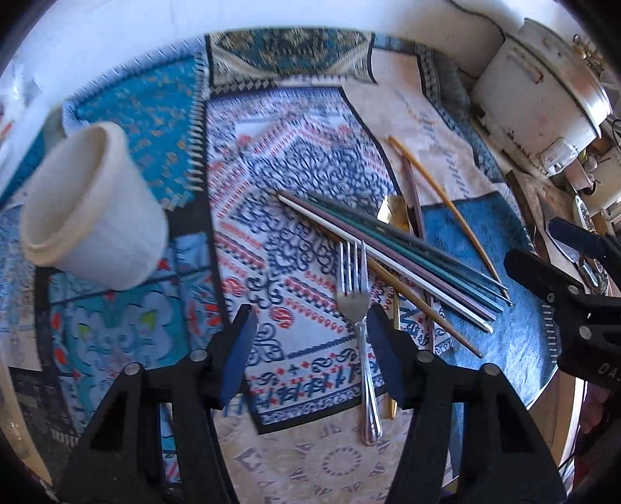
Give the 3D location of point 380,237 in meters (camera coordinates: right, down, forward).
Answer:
(0.055, -0.010, 0.185)

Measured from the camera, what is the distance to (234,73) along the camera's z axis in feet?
0.81

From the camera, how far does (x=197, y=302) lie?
5.93 inches

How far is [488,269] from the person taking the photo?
0.20m

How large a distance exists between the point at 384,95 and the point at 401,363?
334 millimetres

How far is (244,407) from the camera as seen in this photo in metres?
0.13

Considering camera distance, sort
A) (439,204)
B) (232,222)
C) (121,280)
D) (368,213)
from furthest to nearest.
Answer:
(439,204) → (368,213) → (232,222) → (121,280)

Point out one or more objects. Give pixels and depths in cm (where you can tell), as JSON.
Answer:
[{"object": "silver fork", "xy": [354, 294], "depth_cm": 17.0}, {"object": "white cup", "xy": [92, 209]}]

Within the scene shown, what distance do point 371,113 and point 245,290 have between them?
9.75 inches

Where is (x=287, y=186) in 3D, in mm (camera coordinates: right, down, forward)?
(-20, -53, 195)

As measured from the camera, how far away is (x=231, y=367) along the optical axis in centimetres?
7.5

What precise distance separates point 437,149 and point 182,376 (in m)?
0.32

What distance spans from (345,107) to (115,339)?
0.33 m

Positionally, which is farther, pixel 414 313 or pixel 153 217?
pixel 414 313

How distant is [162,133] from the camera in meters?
0.20

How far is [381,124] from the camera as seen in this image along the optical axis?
245 millimetres

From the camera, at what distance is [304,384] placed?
5.69 inches

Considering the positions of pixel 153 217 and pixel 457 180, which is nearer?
pixel 153 217
